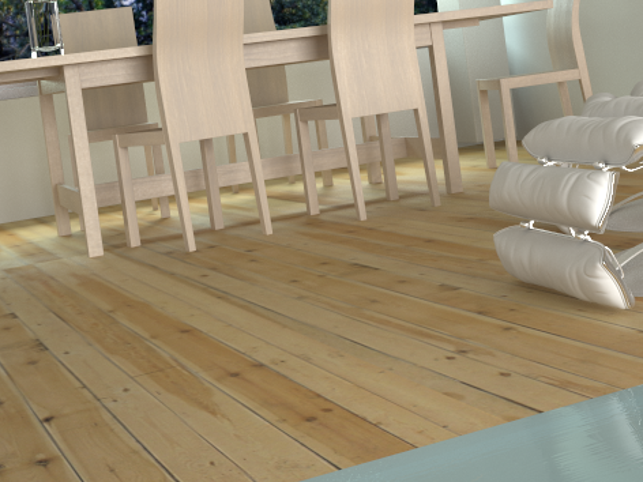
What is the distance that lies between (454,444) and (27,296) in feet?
7.59

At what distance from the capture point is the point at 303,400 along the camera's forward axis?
7.25ft

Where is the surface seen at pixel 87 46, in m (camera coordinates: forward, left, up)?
(5.91, 1.14, 0.95)

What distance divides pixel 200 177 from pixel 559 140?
2.62m

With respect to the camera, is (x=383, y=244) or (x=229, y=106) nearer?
(x=383, y=244)

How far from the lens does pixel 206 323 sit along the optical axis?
304cm

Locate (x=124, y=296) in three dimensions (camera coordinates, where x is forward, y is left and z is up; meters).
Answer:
(3.61, 0.57, -0.16)

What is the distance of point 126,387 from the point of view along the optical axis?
2504mm

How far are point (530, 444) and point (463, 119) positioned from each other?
17.7 ft

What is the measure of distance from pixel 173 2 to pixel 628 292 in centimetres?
234

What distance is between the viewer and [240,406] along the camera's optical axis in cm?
224

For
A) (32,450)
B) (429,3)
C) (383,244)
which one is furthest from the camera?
(429,3)

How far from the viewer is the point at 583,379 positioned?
82.0 inches

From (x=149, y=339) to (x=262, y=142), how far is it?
409 centimetres

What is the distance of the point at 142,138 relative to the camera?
451 centimetres

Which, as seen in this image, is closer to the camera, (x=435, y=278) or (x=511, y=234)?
(x=511, y=234)

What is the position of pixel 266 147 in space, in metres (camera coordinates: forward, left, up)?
(6.96, 0.32, 0.54)

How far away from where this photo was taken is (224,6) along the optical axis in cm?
439

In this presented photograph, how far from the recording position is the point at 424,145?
4.67 metres

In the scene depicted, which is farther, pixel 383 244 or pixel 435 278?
pixel 383 244

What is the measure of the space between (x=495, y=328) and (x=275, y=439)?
2.30 ft

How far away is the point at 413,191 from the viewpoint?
5.33 m

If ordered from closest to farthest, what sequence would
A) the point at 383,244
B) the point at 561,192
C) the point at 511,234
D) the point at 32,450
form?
the point at 32,450
the point at 561,192
the point at 511,234
the point at 383,244
